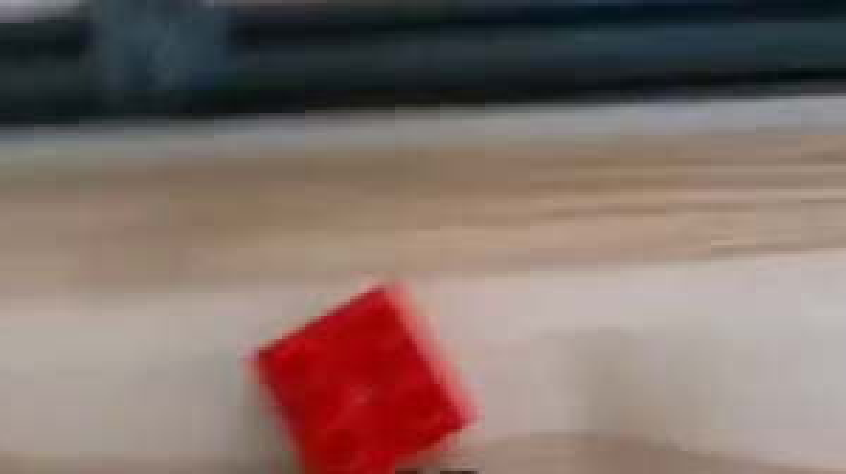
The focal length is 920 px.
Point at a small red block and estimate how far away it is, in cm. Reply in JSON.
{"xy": [362, 390], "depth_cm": 17.3}
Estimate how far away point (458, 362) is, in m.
0.19
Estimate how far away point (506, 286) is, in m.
0.19
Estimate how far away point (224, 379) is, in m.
0.18
